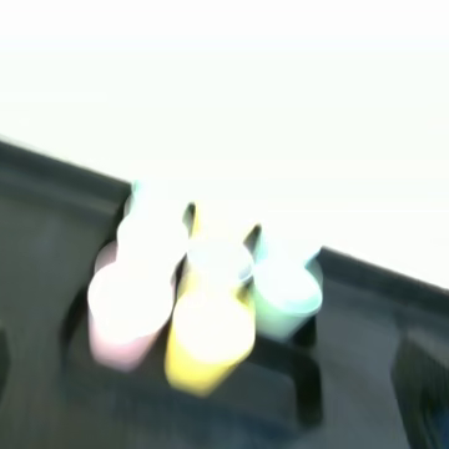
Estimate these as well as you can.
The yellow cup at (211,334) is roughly 7.2 centimetres across.
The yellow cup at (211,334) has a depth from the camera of 35.5 centimetres.
